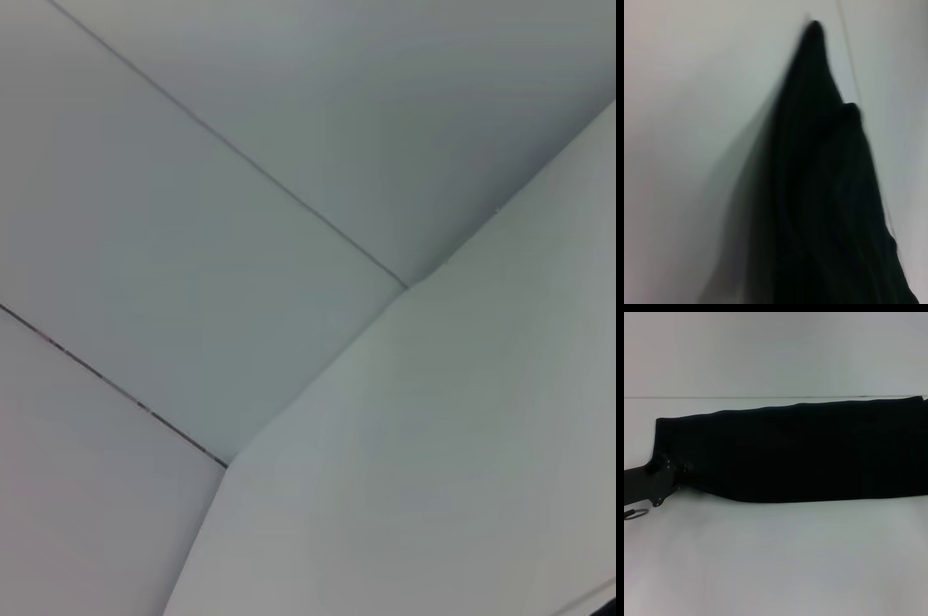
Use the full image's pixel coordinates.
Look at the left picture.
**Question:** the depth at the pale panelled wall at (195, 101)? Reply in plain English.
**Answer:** Estimated at 39.0 inches.

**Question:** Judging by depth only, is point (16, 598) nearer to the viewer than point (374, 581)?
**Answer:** no

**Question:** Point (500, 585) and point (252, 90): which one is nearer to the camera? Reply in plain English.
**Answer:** Should be point (500, 585).

